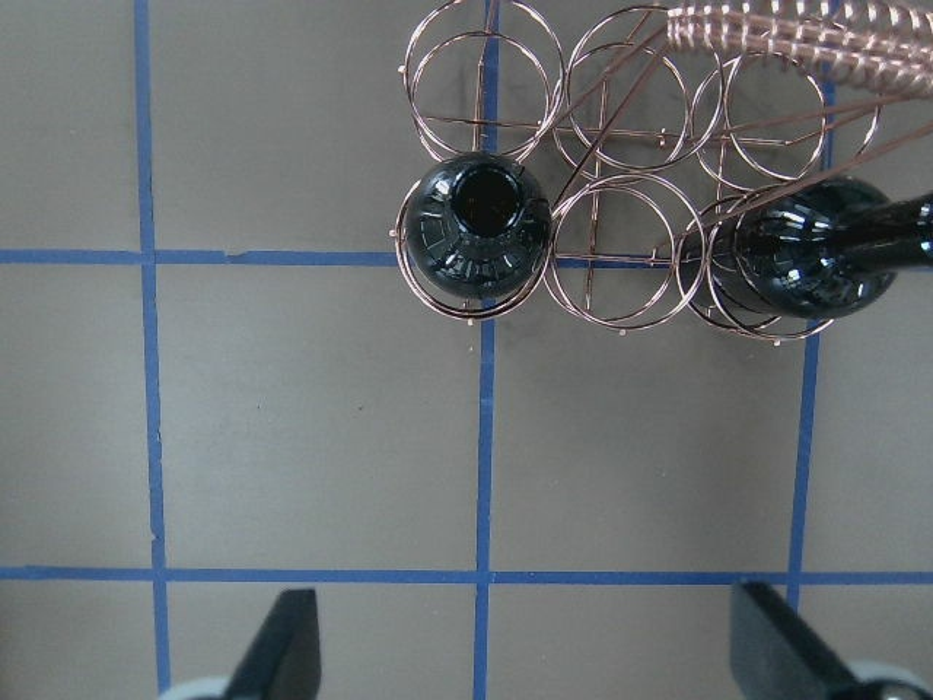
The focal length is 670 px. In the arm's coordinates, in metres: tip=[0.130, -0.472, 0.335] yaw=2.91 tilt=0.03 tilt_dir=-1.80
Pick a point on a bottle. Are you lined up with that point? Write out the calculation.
Bottle: at (484, 236)
Going straight down, the gripper lands at: (487, 400)
Gap right in the picture ~ -0.006 m
Gap up in the picture ~ 0.093 m
Picture right, in the arm's axes = (cos(yaw), sin(yaw)) = (cos(2.91), sin(2.91)) = (-0.973, 0.230)
Picture up, in the arm's axes = (-sin(yaw), cos(yaw)) = (-0.230, -0.973)
Move = gap right * picture right + gap up * picture up = -0.006 * (-0.973, 0.230) + 0.093 * (-0.230, -0.973) = (-0.016, -0.092) m
New position = tip + move = (0.130, -0.472) + (-0.016, -0.092) = (0.114, -0.564) m
Distance to move = sqrt((-0.016)**2 + (-0.092)**2) = 0.093 m
Lined up (within 0.02 m)? 0.093 >= 0.02, so no
